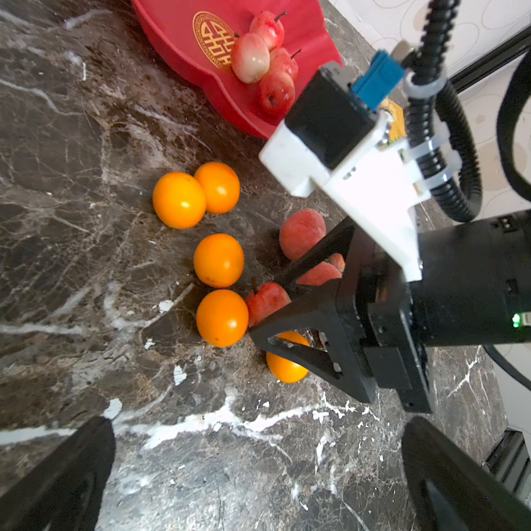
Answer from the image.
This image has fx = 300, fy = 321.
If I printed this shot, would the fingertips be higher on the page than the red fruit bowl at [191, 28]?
no
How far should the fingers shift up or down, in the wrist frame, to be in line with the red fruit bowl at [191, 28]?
5.6 inches up
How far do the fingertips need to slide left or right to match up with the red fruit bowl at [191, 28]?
2.2 inches left
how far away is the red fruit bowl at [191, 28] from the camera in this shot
approximately 10.1 inches
